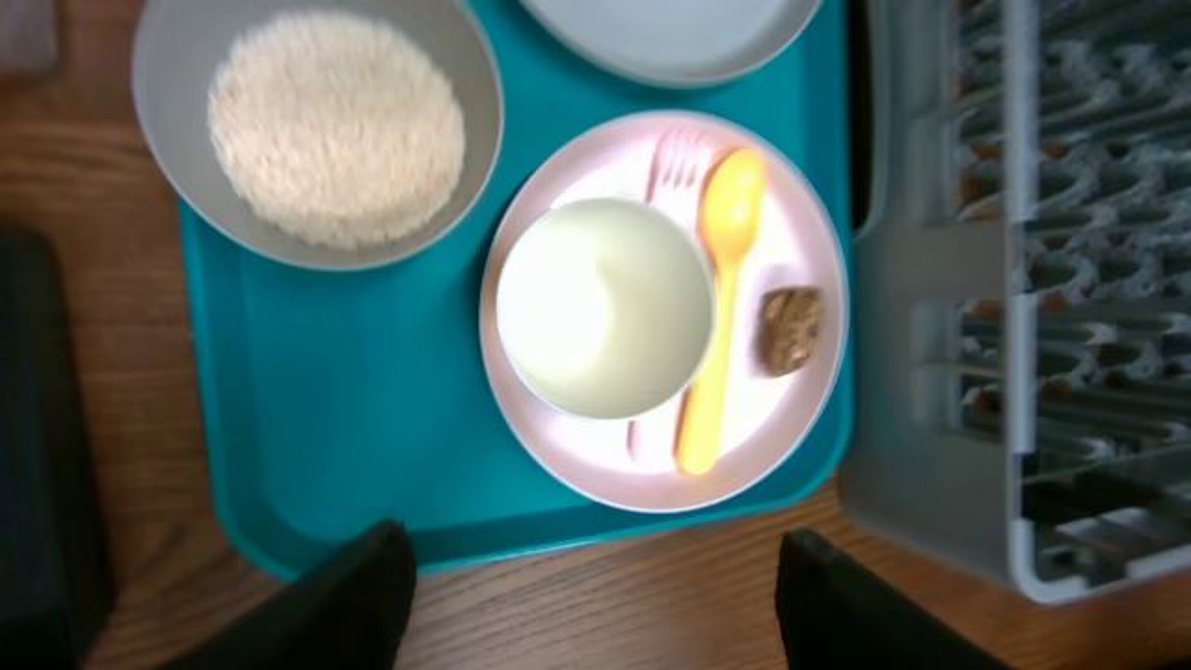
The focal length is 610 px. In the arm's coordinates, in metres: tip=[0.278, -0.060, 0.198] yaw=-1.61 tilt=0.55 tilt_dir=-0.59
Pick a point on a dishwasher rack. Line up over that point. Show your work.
Dishwasher rack: pixel (1015, 468)
Spot straight below the gripper: (466, 412)
Offset right in the image ≈ 0.213 m
Offset up in the image ≈ -0.018 m
Image right, in the arm's axes = (cos(yaw), sin(yaw)) = (cos(-1.61), sin(-1.61)) = (-0.039, -0.999)
Image up, in the arm's axes = (-sin(yaw), cos(yaw)) = (0.999, -0.039)
Move = offset right * image right + offset up * image up = 0.213 * (-0.039, -0.999) + (-0.018) * (0.999, -0.039) = (-0.026, -0.212) m
Goal = tip + move = (0.278, -0.060) + (-0.026, -0.212) = (0.252, -0.272) m
Distance to move = sqrt((-0.026)^2 + (-0.212)^2) = 0.214 m
Lined up before the move (within 0.02 m)? 0.214 >= 0.02, so no
